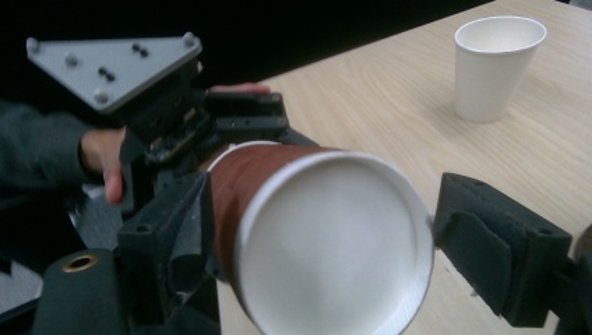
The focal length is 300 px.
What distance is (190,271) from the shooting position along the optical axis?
7.3 centimetres

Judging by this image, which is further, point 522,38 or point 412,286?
point 522,38

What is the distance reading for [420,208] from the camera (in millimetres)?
100

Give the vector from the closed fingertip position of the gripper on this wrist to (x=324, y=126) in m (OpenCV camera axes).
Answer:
(0.029, -0.060, 0.281)

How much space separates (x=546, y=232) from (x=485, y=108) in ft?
1.02

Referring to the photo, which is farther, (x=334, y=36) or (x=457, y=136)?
(x=334, y=36)

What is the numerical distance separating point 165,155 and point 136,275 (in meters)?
0.14

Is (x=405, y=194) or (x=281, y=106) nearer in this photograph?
(x=405, y=194)

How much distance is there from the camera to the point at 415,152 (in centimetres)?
33.1

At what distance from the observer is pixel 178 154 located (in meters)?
0.19

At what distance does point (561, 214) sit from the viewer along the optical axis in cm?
25.1

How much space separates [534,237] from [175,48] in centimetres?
17.9

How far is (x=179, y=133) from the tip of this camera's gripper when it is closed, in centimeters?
12.1

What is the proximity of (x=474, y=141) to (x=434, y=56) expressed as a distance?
18.7 centimetres

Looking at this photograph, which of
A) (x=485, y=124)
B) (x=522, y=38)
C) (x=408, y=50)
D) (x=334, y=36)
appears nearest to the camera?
(x=522, y=38)

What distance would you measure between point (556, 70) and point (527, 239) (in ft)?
1.43

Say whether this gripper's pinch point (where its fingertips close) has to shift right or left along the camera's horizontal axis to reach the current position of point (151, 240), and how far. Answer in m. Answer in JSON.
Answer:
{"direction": "left", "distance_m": 0.038}

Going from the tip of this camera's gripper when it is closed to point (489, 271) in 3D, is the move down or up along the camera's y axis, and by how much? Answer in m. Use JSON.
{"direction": "down", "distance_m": 0.019}

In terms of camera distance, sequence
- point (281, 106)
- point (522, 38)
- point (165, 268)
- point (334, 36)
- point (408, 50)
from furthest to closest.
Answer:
point (334, 36)
point (408, 50)
point (522, 38)
point (281, 106)
point (165, 268)

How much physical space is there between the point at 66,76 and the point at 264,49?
22.91 inches

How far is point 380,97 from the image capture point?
1.351 feet

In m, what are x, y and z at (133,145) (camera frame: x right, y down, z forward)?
(-0.102, -0.014, 0.191)

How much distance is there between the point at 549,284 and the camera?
0.213 ft

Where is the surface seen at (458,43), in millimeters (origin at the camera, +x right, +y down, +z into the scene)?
(160, -121, 296)

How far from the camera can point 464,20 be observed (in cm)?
50.7

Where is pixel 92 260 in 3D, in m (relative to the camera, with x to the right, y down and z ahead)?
(-0.041, 0.019, 0.061)

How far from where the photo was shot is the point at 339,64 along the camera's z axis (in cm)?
49.0
